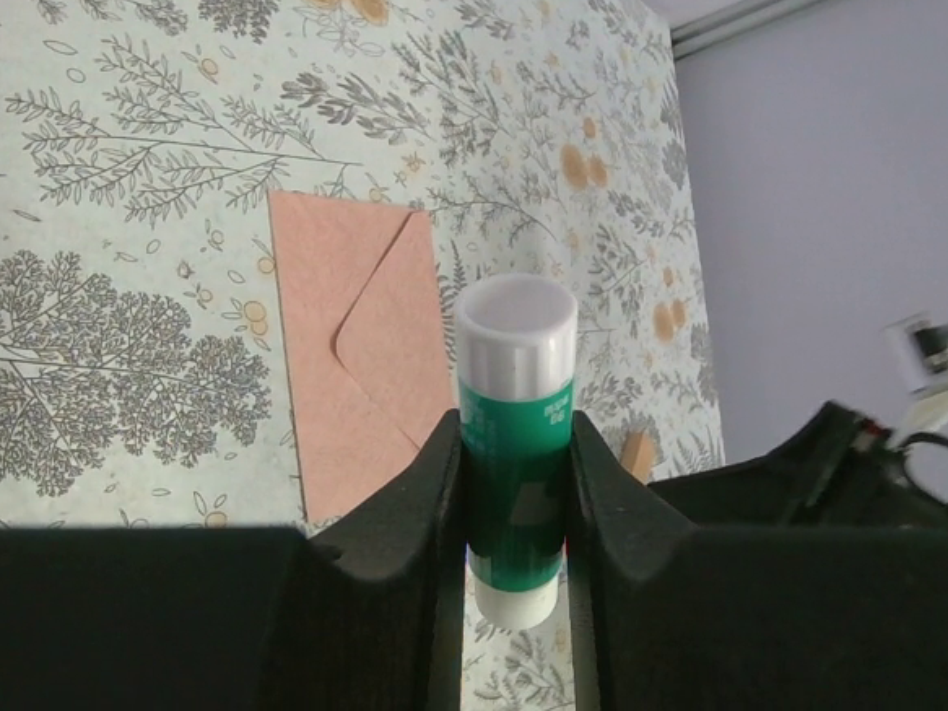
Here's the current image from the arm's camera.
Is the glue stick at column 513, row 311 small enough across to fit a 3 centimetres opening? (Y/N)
Y

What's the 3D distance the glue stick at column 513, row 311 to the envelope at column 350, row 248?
~28.7 centimetres

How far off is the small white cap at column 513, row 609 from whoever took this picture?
~13.0 centimetres

